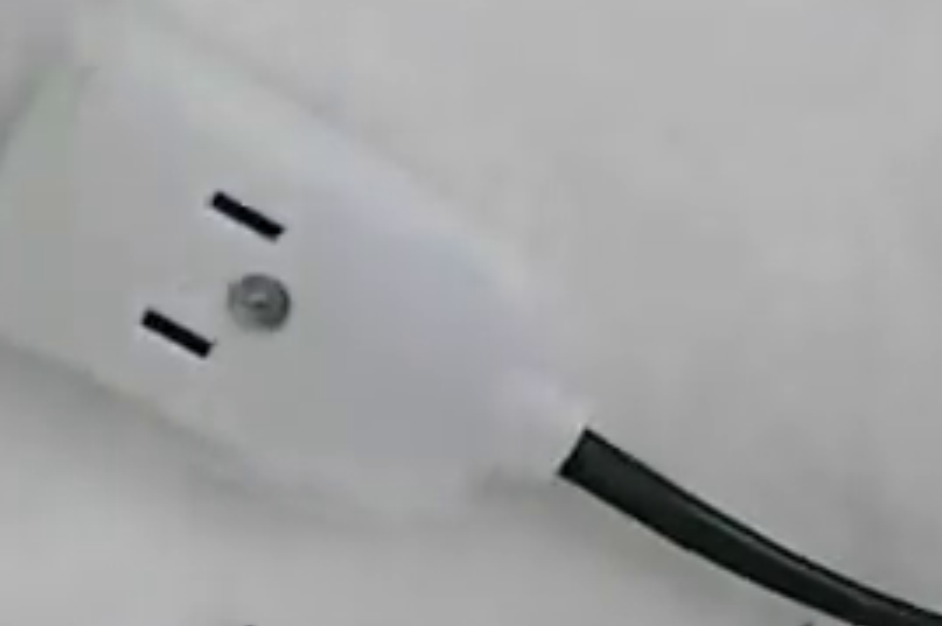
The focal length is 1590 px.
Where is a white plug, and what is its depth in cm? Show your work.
Pixel: (180, 236)
Edges: (7, 143), (574, 440)
Span in the image = √((574 - 7)² + (440 - 143)²) = 640 px
Real span ≈ 5.3 cm
Distance = focal length · real span / span in the image = 1590 · 5.3 / 640 = 13.2 cm
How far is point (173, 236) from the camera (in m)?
0.122
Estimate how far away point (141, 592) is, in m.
0.150
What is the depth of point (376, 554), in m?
0.148
